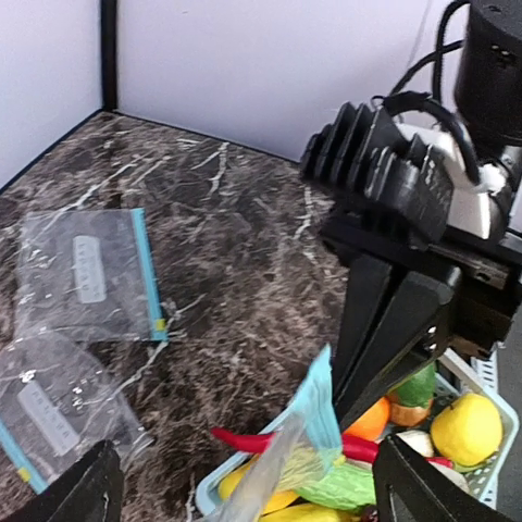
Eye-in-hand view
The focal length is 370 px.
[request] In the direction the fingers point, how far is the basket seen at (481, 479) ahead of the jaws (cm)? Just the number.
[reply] 10.1
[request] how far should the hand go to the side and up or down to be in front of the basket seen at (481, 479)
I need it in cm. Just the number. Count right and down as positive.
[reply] 23.5, 22.0
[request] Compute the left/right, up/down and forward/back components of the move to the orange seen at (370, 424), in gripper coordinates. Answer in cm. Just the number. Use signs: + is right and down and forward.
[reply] 12.0, 18.4, 16.7
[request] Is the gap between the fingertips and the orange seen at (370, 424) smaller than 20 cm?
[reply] nope
